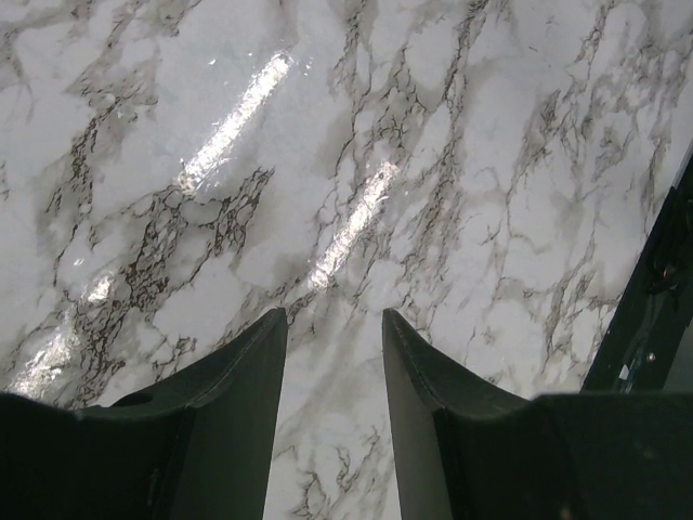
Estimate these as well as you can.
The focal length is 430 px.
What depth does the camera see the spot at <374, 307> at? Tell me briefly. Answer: Its depth is about 0.325 meters.
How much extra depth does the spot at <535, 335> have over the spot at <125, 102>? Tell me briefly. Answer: Close to 0.155 meters.
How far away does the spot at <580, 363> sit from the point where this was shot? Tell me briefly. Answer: The spot at <580, 363> sits about 0.434 meters away.
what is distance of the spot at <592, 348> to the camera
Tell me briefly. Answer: Somewhere near 0.442 meters.
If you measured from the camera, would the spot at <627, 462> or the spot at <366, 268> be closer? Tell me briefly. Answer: Looks like the spot at <627, 462>.
